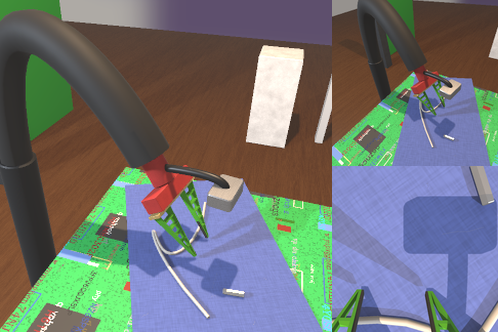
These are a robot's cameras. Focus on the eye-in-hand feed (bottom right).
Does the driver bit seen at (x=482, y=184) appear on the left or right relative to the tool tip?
right

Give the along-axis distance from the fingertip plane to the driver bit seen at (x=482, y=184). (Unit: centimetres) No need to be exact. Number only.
4

